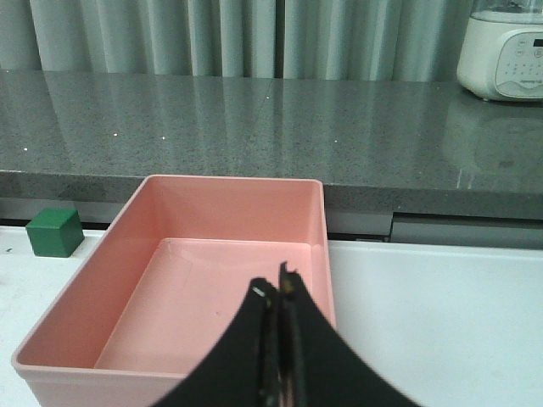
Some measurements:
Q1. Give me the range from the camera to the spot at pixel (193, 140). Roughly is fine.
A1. 71 centimetres

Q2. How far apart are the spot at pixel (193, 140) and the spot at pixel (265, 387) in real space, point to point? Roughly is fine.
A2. 66 centimetres

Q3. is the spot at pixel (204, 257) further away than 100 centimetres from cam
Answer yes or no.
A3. no

